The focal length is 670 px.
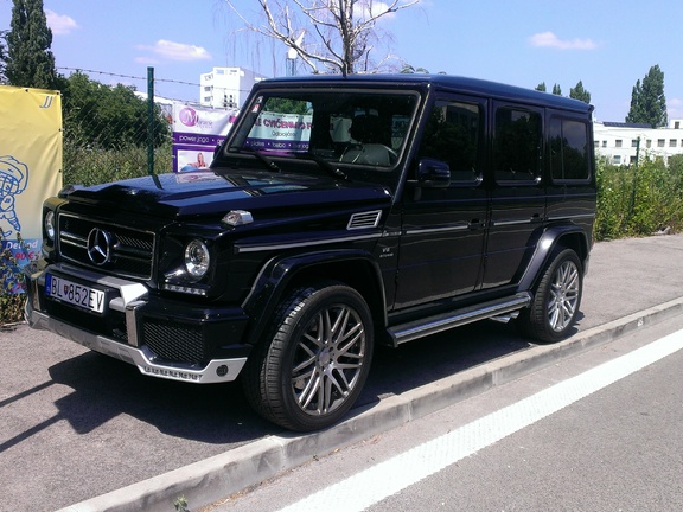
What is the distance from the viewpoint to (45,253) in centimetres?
440

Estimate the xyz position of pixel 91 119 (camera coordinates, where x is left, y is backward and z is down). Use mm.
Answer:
(2861, -7657, -1570)

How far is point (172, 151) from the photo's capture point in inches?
299

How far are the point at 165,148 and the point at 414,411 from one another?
16.3 ft

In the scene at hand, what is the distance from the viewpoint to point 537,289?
19.7 ft

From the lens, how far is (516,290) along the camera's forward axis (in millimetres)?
5835

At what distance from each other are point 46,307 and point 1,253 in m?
1.91

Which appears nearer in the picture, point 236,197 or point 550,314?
point 236,197

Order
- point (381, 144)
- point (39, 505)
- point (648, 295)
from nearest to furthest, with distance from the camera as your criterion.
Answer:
point (39, 505)
point (381, 144)
point (648, 295)

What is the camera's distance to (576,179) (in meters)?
6.49

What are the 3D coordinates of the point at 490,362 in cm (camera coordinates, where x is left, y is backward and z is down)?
(-123, -559, 88)

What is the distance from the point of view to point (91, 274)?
3.86 m

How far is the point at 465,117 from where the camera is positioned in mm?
5007

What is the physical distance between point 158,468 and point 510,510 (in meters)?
1.82

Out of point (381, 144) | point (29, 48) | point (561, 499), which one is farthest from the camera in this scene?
point (29, 48)

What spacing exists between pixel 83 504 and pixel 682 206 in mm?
18001

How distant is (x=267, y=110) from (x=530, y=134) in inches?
88.7

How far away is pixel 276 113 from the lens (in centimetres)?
539

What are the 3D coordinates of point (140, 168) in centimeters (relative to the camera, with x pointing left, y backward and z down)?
(225, -750, -98)

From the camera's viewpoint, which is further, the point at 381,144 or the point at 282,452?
the point at 381,144

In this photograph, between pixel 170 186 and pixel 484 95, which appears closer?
pixel 170 186

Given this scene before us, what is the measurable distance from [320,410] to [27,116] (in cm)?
373

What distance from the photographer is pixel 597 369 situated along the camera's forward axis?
6026 millimetres
